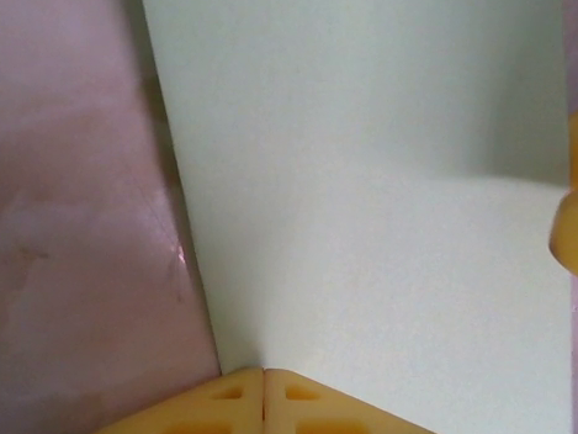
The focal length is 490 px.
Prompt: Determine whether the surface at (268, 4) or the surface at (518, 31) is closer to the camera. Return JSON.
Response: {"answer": "surface at (268, 4)"}

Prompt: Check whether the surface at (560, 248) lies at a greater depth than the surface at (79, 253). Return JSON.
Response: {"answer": true}

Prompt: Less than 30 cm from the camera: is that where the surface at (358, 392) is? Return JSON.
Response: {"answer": true}

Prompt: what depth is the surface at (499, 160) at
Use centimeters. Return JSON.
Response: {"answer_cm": 11.8}

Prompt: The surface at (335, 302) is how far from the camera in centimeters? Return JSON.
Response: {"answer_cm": 10.0}

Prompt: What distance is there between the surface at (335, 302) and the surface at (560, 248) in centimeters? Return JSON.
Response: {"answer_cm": 4.7}

